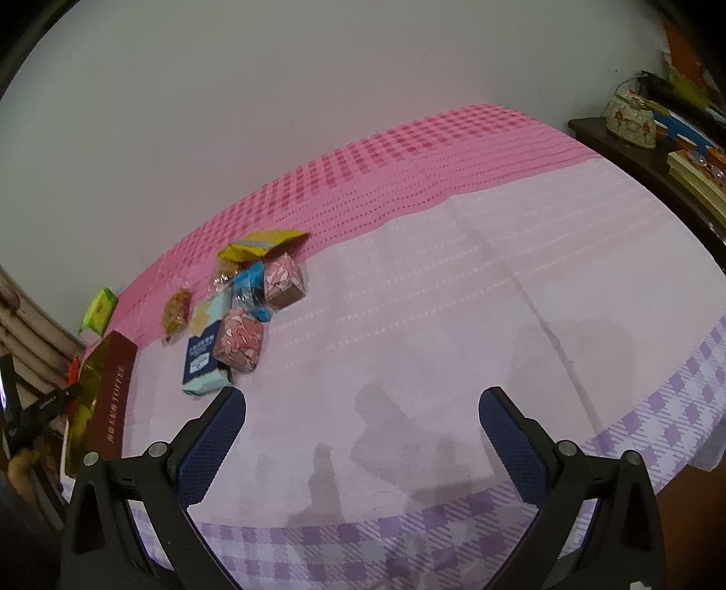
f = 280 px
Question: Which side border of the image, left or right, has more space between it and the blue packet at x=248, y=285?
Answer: Right.

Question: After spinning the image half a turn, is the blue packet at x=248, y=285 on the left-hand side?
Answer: No.

